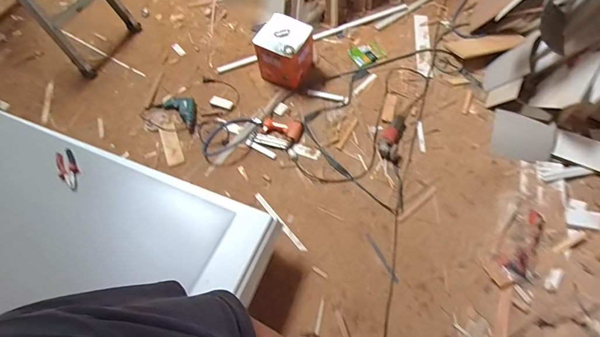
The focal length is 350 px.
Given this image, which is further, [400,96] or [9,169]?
[400,96]

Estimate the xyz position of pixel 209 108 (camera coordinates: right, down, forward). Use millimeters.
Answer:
(-476, -316, 1849)

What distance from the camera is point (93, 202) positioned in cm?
135.7

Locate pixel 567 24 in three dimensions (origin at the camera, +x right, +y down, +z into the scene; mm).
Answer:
(1175, -636, 1504)

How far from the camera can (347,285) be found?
4.453 feet

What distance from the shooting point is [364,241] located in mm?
1436

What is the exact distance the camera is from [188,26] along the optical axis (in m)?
2.31

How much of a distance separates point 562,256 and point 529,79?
2.841ft

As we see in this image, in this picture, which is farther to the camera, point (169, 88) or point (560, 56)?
point (169, 88)

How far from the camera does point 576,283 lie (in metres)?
1.18

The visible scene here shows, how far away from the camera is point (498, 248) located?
135.2 cm

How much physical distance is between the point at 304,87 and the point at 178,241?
1003 mm

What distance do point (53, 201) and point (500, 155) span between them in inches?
73.99

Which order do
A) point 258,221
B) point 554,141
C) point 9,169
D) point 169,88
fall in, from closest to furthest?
point 258,221 < point 9,169 < point 554,141 < point 169,88

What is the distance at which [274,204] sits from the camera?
1.53 m

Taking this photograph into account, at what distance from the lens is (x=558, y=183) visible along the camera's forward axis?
1447 millimetres

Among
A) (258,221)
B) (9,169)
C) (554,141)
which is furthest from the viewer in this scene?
(554,141)

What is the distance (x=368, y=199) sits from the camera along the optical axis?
60.53 inches

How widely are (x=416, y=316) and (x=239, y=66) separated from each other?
1.54 metres

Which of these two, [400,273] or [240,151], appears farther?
[240,151]

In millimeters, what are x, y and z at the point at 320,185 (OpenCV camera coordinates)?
(92, 78, 1572)

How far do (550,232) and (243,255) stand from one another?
3.827 ft

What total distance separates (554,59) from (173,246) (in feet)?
6.18
